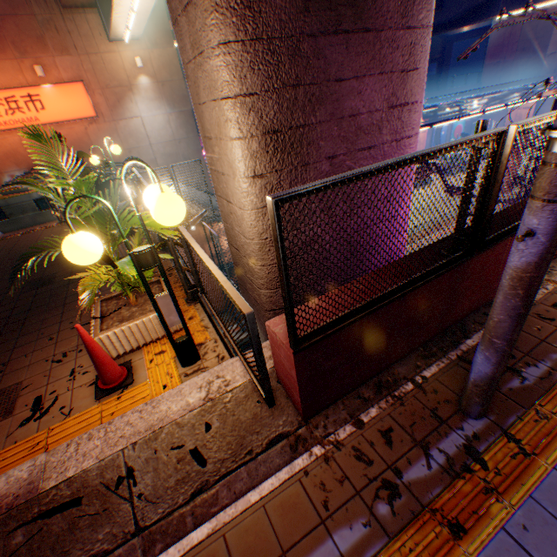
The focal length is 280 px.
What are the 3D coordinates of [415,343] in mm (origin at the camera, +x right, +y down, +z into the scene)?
(1574, 744, 3197)

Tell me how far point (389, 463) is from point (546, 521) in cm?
103

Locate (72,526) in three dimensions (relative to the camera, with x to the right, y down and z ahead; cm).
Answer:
(-161, 193, 218)

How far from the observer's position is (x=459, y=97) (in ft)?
80.2

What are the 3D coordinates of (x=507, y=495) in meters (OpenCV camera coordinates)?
(1.71, 1.62, 2.08)

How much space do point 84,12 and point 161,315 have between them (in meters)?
18.8

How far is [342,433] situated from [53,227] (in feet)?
36.1

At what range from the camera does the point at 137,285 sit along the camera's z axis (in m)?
4.02

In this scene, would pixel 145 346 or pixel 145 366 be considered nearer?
pixel 145 366

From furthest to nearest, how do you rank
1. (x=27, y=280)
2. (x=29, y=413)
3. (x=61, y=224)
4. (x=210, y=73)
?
1. (x=61, y=224)
2. (x=27, y=280)
3. (x=29, y=413)
4. (x=210, y=73)

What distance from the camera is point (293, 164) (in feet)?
11.0

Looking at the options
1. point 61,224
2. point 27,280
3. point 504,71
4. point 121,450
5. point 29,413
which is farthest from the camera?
point 504,71

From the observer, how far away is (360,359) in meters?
2.74

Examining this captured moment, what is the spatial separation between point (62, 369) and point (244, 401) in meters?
2.57

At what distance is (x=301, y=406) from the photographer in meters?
2.58

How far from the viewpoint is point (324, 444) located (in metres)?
2.56

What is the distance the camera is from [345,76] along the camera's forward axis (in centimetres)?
320

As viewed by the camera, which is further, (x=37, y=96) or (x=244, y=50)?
(x=37, y=96)

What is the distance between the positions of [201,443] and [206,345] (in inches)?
49.2

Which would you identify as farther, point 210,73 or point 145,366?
point 145,366

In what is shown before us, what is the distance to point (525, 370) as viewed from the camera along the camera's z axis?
2.91m

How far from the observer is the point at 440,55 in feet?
136

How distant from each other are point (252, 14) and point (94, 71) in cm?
1735
